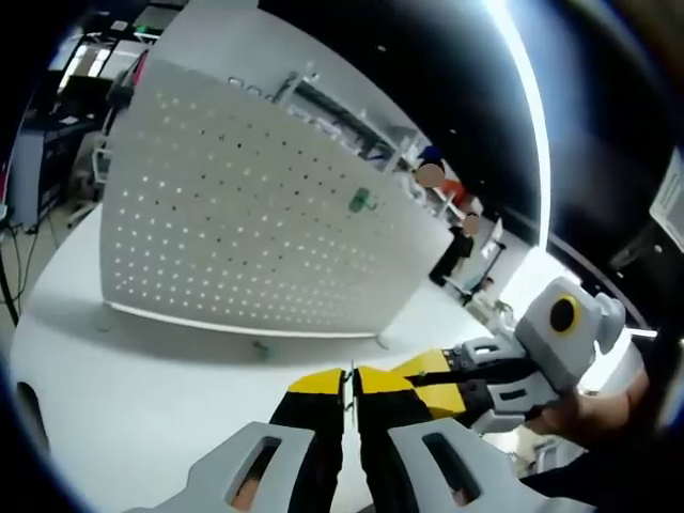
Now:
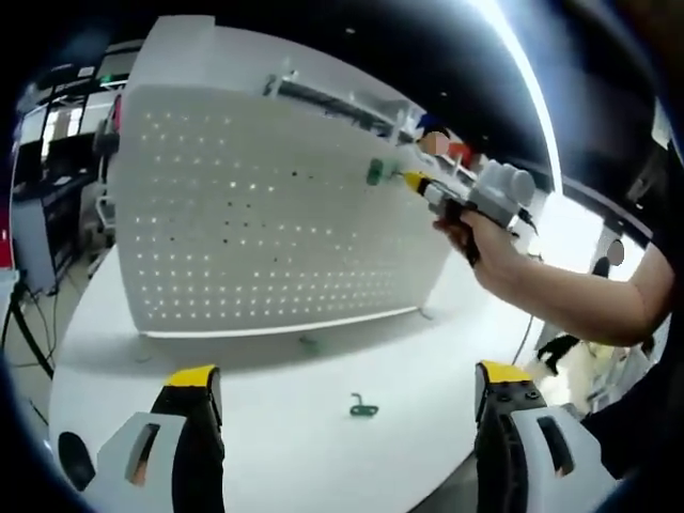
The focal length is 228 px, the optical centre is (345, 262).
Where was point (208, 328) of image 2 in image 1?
[169, 313]
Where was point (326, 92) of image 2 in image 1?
[340, 103]
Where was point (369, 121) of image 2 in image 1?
[373, 141]
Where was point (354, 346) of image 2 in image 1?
[304, 361]
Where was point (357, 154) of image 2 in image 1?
[347, 180]
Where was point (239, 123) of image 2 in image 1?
[242, 124]
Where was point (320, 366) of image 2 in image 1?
[268, 372]
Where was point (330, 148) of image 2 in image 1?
[322, 168]
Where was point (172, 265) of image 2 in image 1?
[148, 245]
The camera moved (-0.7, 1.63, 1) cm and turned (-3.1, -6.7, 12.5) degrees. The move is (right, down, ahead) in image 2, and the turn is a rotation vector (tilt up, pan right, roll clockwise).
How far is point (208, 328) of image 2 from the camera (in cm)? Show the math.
Match in image 1: (169, 313)
Lens distortion: too large to triangulate
Depth by eye ≈ 32.0 cm
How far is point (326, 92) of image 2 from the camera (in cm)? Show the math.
Match in image 1: (340, 103)
Lens distortion: too large to triangulate
Depth by eye ≈ 182.9 cm
